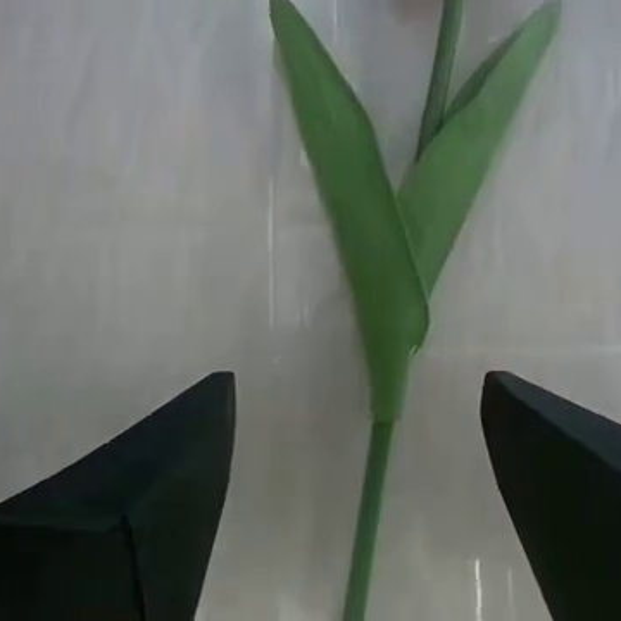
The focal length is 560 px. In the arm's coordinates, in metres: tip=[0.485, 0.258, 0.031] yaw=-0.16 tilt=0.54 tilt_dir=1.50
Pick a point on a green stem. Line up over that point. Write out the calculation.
Green stem: pixel (382, 428)
Spot straight below the gripper: (369, 401)
Error right in the image ~ 0.003 m
Error up in the image ~ -0.007 m
Image right, in the arm's axes = (cos(yaw), sin(yaw)) = (cos(-0.16), sin(-0.16)) = (0.987, -0.159)
Image up, in the arm's axes = (-sin(yaw), cos(yaw)) = (0.159, 0.987)
Move = error right * image right + error up * image up = 0.003 * (0.987, -0.159) + (-0.007) * (0.159, 0.987) = (0.002, -0.007) m
New position = tip + move = (0.485, 0.258) + (0.002, -0.007) = (0.487, 0.251) m
Length of the move = sqrt(0.002**2 + (-0.007)**2) = 0.007 m
Lined up before moving (within 0.02 m)? 0.007 < 0.02, so yes
